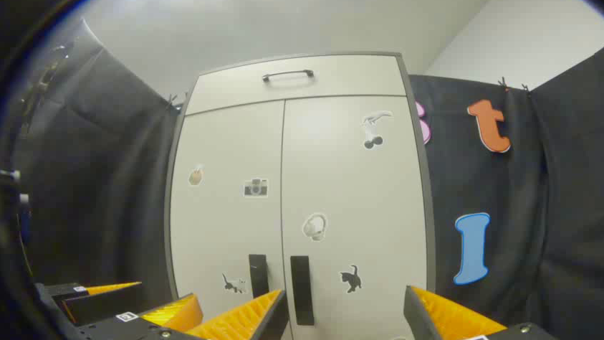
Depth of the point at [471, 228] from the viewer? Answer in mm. 619mm.
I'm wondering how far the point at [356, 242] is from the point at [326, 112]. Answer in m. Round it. 0.28m.
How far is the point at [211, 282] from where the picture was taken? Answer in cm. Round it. 37cm.
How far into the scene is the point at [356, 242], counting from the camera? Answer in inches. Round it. 14in.
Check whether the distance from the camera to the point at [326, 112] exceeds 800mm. No.
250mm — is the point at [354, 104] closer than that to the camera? No.
